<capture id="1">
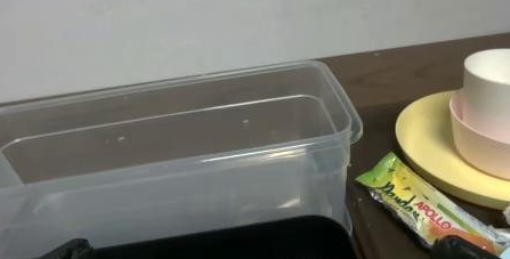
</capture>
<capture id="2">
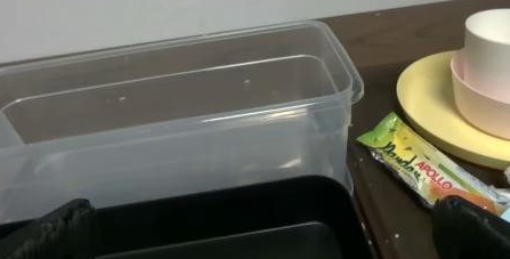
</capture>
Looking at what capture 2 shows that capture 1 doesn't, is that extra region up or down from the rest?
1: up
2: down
2
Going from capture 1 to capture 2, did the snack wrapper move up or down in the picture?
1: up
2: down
1
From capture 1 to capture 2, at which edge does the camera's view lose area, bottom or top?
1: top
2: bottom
1
